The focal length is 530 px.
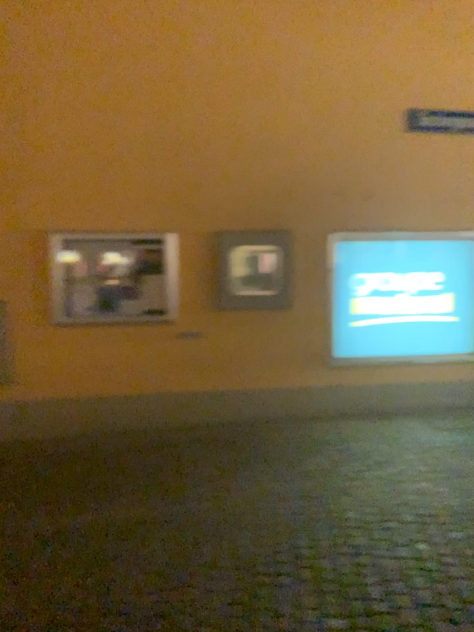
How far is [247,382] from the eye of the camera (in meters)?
5.00

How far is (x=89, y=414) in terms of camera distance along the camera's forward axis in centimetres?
479

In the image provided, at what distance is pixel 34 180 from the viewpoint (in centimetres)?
453

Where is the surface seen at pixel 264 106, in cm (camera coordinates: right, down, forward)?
(25, -181, 476)

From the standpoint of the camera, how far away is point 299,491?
3.54 m

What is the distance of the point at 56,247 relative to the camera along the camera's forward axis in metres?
4.59

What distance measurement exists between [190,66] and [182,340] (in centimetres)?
240

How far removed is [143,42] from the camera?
4.55 metres

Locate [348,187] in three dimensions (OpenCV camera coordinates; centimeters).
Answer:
(104, -112, 493)

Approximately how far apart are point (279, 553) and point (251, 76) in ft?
12.6

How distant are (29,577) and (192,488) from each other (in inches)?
48.7

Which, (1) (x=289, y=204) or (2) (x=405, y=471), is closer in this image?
(2) (x=405, y=471)

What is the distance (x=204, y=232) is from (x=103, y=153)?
110 centimetres

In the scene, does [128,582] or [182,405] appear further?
[182,405]

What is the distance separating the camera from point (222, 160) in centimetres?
475

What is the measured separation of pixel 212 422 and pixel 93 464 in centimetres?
119

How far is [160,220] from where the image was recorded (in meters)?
4.73

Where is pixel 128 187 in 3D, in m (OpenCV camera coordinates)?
(-0.94, -1.06, 4.66)

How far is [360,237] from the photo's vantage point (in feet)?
16.4

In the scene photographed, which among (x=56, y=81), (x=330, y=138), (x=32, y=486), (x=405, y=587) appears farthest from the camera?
(x=330, y=138)

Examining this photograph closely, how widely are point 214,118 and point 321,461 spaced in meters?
3.03

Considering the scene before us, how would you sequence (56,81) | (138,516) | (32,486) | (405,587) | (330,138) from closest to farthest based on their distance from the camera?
1. (405,587)
2. (138,516)
3. (32,486)
4. (56,81)
5. (330,138)

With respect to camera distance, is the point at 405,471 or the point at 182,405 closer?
the point at 405,471
